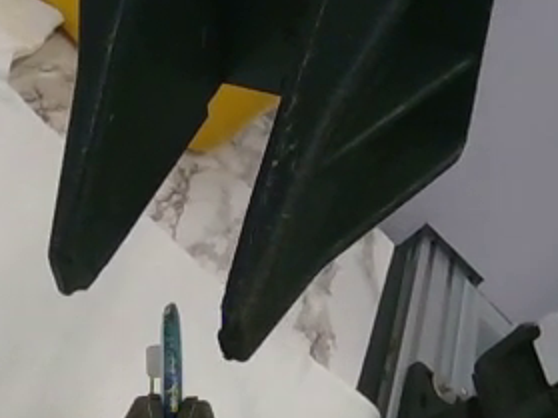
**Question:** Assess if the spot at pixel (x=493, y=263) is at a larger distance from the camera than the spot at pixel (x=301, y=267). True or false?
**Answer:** True

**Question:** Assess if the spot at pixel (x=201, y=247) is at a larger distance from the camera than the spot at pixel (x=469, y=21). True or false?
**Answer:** True

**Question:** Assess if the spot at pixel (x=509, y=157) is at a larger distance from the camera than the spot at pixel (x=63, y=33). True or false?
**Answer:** True

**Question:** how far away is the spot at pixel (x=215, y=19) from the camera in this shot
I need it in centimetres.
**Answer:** 18.9 centimeters

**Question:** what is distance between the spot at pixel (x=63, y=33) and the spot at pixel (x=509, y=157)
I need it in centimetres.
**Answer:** 44.9 centimeters

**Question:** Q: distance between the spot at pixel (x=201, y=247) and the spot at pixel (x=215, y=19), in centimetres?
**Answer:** 40.1 centimeters

